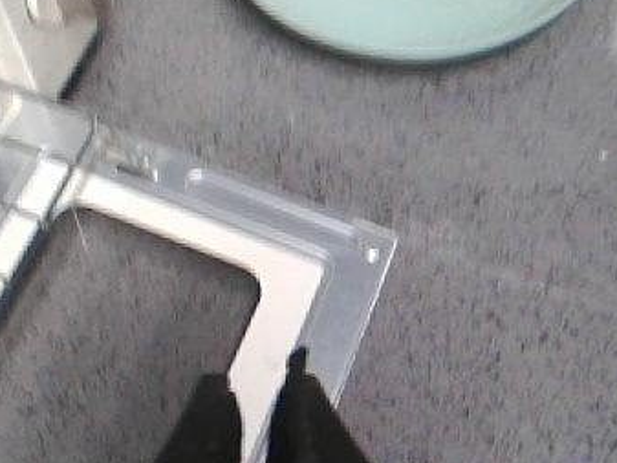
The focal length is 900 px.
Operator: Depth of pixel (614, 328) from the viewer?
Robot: Approx. 36.8 centimetres.
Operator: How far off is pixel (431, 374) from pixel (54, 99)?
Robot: Approx. 19.1 centimetres.
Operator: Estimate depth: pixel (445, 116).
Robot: Approx. 41.2 centimetres.
